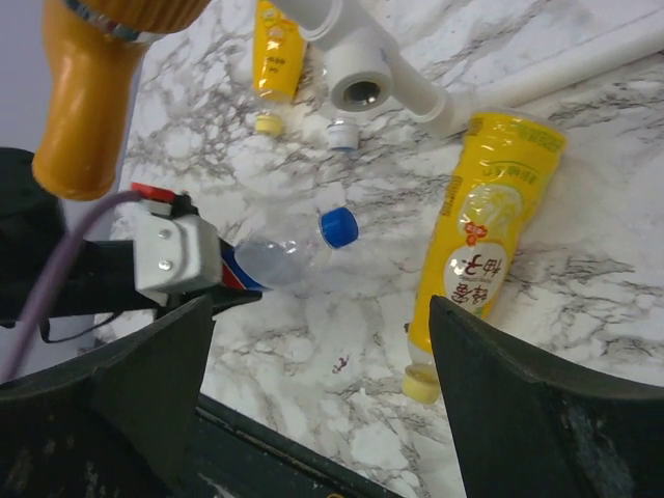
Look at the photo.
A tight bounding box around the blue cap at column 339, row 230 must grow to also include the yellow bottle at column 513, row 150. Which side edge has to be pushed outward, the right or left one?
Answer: right
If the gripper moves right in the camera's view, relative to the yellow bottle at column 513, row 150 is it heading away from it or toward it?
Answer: toward it
